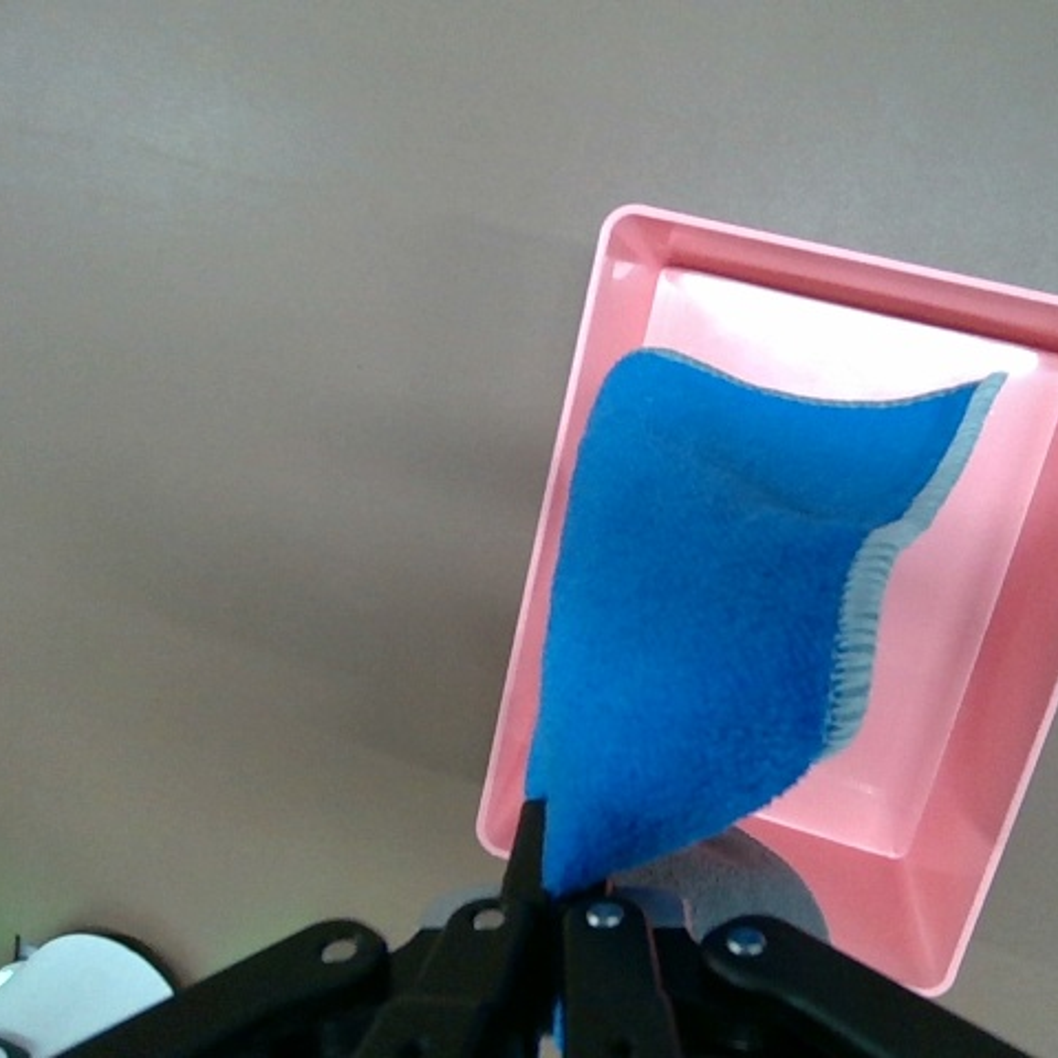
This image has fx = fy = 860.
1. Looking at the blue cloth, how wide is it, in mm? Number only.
56
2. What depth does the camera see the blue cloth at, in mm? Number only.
143
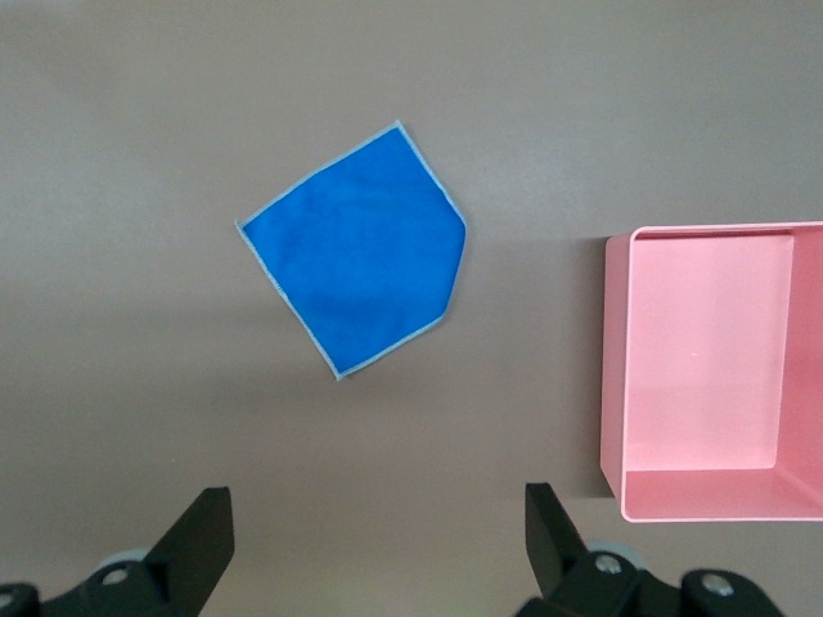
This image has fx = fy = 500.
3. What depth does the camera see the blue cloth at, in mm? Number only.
612
